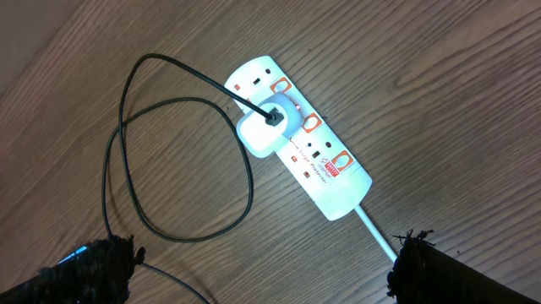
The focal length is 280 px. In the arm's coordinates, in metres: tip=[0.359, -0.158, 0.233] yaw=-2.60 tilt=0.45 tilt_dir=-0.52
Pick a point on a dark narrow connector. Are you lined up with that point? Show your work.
Dark narrow connector: pixel (273, 122)
Going straight down, the gripper lands at: (314, 175)
Gap right in the image: about -0.036 m
Gap up in the image: about 0.057 m
Image right, in the arm's axes = (cos(yaw), sin(yaw)) = (cos(-2.60), sin(-2.60)) = (-0.857, -0.516)
Image up, in the arm's axes = (-sin(yaw), cos(yaw)) = (0.516, -0.857)
Move = gap right * image right + gap up * image up = -0.036 * (-0.857, -0.516) + 0.057 * (0.516, -0.857) = (0.060, -0.030) m
Target = tip + move = (0.359, -0.158) + (0.060, -0.030) = (0.419, -0.188) m
Length of the move = sqrt(0.060^2 + (-0.030)^2) = 0.067 m
Lined up (within 0.02 m)? 0.067 >= 0.02, so no
